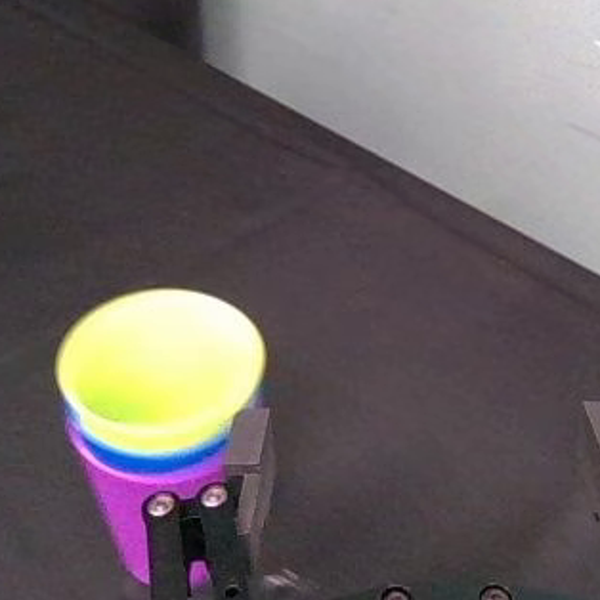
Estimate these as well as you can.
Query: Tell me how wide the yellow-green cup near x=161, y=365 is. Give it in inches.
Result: 2.6 in.
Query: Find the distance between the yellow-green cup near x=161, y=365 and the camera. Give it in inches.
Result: 10.8 in.
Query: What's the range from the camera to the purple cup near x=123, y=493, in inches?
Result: 9.5 in.
